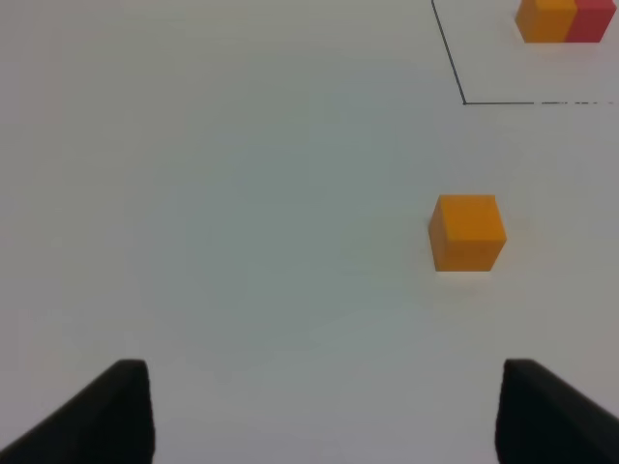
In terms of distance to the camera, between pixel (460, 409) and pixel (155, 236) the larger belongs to pixel (155, 236).
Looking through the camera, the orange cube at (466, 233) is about 379 mm away.
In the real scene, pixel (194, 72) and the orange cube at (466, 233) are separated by 284 mm, point to point.
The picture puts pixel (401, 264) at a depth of 406 mm.
